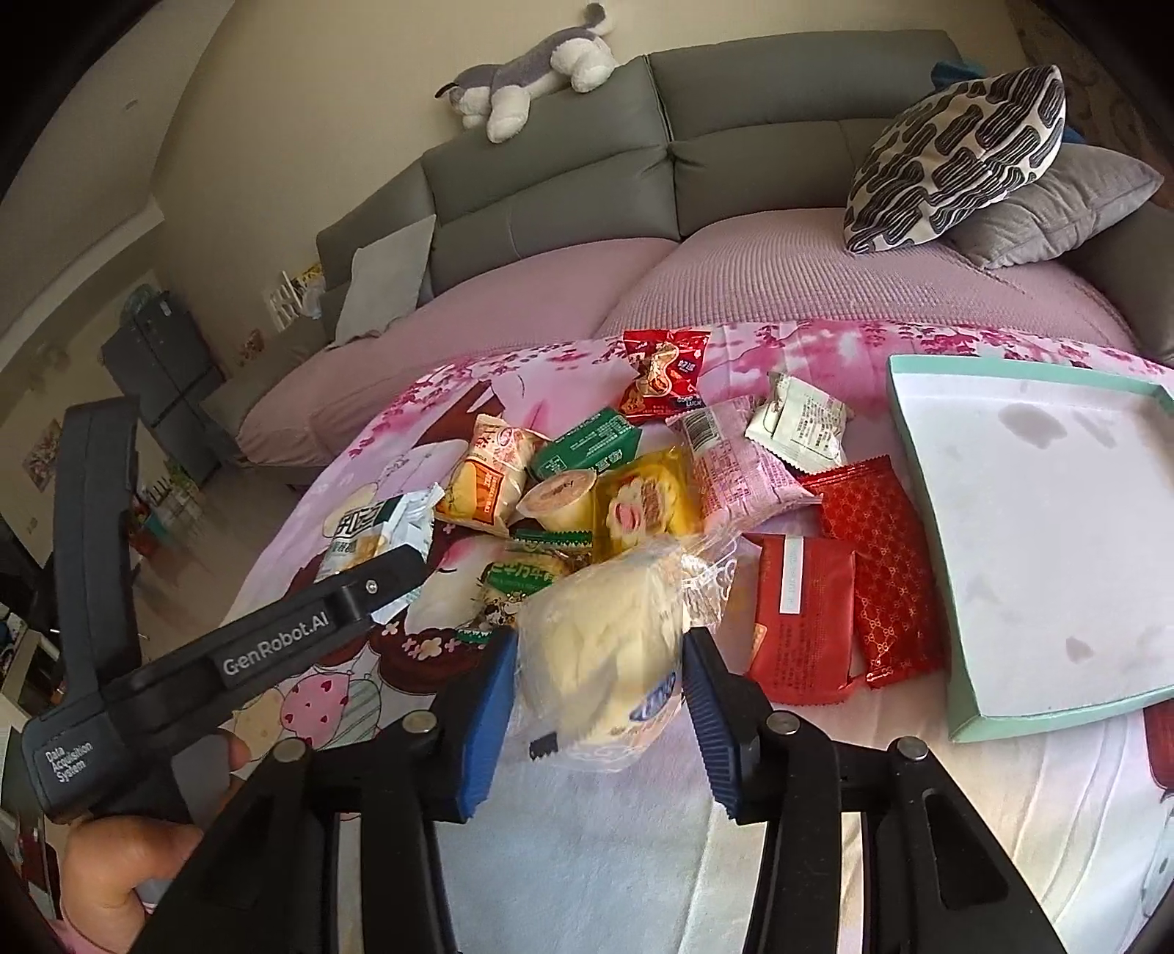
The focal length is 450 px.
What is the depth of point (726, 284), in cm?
46.1
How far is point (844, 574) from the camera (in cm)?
16.0
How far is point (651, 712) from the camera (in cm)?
11.4
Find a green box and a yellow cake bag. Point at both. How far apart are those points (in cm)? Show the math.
Green box: at (588, 445), depth ≈ 29.0 cm
Yellow cake bag: at (646, 511), depth ≈ 21.2 cm
Difference in the image plane ≈ 5.3 cm
Depth difference = 29.0 - 21.2 = 7.8 cm
Total distance = √(difference in the image plane² + depth difference²) = √(5.3² + 7.8²) = 9.4 cm
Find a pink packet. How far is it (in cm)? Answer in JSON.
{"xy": [734, 470], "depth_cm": 21.9}
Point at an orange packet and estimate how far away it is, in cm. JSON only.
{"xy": [489, 478], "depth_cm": 29.6}
